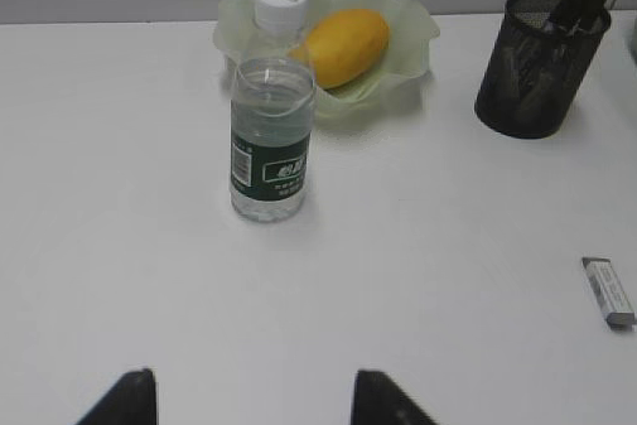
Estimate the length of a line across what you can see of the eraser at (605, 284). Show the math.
Physical span ≈ 5.6 cm
Edges: (594, 258), (625, 331)
Apparent span = √((625 - 594)² + (331 - 258)²) = 79 px
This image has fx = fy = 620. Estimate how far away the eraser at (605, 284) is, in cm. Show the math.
Depth = focal length × physical span / apparent span = 620 × 5.6 / 79 = 43.9 cm
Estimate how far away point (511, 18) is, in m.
0.510
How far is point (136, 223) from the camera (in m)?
0.481
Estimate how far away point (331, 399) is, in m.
0.383
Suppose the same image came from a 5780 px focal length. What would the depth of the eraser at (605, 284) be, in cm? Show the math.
Depth = focal length × physical span / apparent span = 5780 × 5.6 / 79 = 409.7 cm
